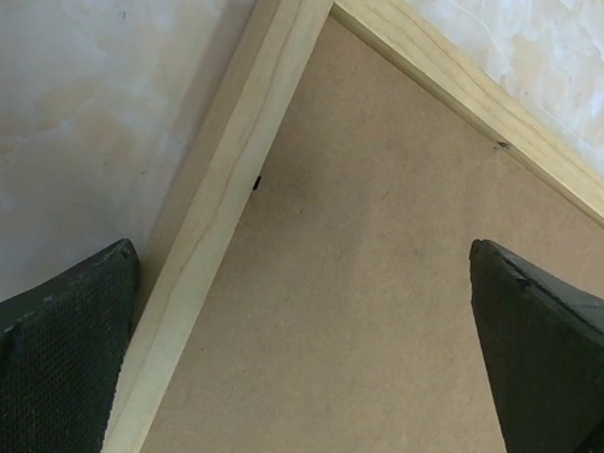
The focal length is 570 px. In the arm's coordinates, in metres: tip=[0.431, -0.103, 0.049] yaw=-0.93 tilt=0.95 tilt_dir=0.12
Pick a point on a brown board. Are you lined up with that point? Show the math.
Brown board: at (328, 398)
Going straight down, the gripper lands at: (258, 241)
Offset right in the image ≈ 0.029 m
Offset up in the image ≈ -0.058 m
Image right, in the arm's axes = (cos(yaw), sin(yaw)) = (cos(-0.93), sin(-0.93)) = (0.598, -0.802)
Image up, in the arm's axes = (-sin(yaw), cos(yaw)) = (0.802, 0.598)
Move = offset right × image right + offset up × image up = 0.029 × (0.598, -0.802) + (-0.058) × (0.802, 0.598) = (-0.029, -0.058) m
New position = tip + move = (0.431, -0.103) + (-0.029, -0.058) = (0.402, -0.161) m
Length of the move = √((-0.029)² + (-0.058)²) = 0.065 m
Lined up (within 0.02 m)? 0.065 ≥ 0.02, so no
